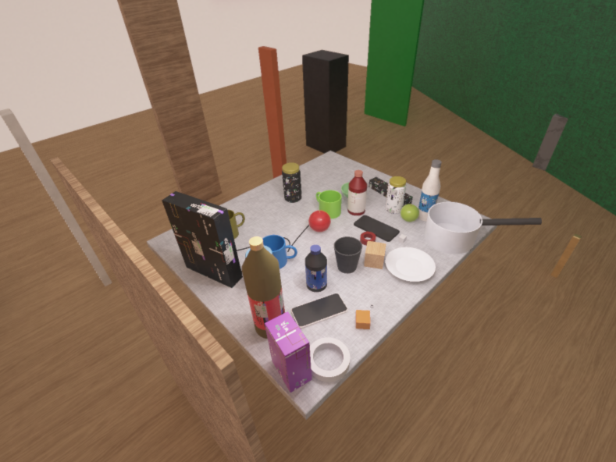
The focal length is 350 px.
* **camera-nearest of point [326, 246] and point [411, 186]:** Point [326, 246]
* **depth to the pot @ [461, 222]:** 1.25 meters
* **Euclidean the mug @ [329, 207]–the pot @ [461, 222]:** 0.47 meters
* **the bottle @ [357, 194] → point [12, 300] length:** 2.31 meters
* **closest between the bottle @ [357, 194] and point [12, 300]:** The bottle @ [357, 194]
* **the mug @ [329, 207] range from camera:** 1.30 meters
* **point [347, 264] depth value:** 1.08 meters
